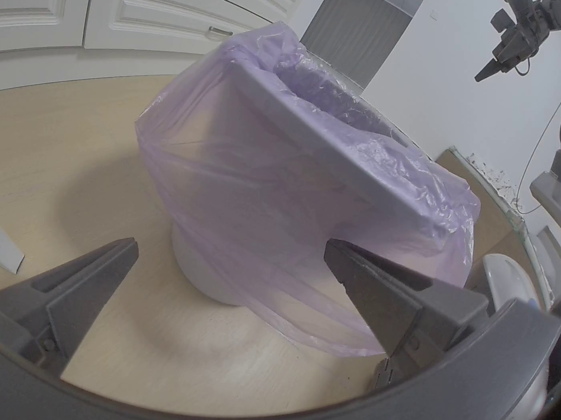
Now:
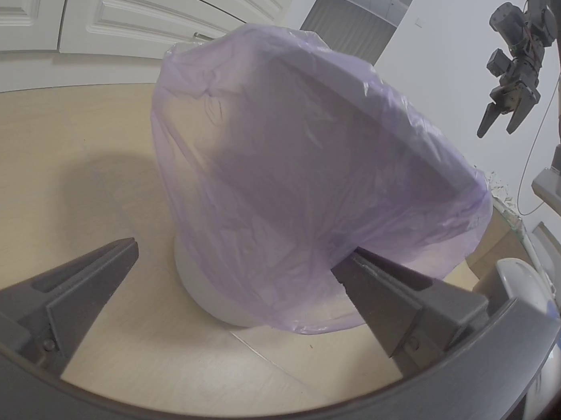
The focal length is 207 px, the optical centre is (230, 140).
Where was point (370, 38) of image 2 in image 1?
[386, 26]
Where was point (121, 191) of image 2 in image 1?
[147, 174]
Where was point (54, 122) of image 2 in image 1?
[83, 113]
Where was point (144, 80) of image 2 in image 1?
[162, 72]
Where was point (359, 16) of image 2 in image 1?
[374, 5]
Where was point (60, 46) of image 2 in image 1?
[85, 42]
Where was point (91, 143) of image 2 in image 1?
[118, 132]
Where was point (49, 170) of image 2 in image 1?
[82, 156]
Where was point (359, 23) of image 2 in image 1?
[374, 12]
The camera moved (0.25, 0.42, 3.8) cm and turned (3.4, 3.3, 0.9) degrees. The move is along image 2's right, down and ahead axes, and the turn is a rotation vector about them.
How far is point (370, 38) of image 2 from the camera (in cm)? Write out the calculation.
Match in image 1: (386, 26)
Lens distortion: too large to triangulate
Estimated depth ≈ 482.7 cm
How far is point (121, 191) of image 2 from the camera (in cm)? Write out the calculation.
Match in image 1: (147, 174)
Lens distortion: too large to triangulate
Estimated depth ≈ 26.0 cm
